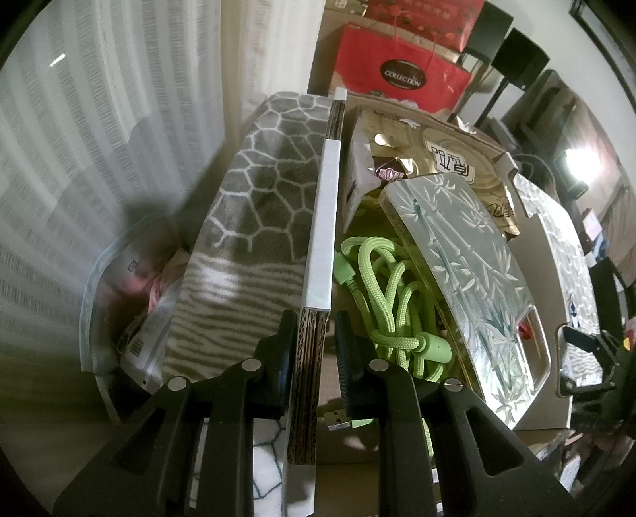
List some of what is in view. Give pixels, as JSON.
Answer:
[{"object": "coiled green cable", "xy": [390, 286]}, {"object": "gold packet", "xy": [449, 155]}, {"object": "striped curtain", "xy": [99, 119]}]

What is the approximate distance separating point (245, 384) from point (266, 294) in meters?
0.090

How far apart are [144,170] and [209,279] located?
0.822 ft

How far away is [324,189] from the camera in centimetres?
10.7

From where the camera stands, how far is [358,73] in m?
0.449

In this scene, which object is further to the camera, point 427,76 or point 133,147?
point 427,76

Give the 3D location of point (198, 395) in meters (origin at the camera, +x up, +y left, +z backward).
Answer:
(-0.041, 0.036, -0.061)

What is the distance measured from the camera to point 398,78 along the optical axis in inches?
17.04

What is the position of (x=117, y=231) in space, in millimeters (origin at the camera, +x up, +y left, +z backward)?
(46, 297, -277)

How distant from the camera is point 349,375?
0.076 metres

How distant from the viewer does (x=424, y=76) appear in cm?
40.6

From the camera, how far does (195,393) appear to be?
62mm

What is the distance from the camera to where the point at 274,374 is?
0.241 ft

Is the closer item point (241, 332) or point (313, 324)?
point (313, 324)

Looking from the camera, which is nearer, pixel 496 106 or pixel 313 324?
pixel 313 324

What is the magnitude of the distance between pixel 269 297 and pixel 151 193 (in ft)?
0.981

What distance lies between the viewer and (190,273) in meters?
0.148

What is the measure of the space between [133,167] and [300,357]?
0.331 meters
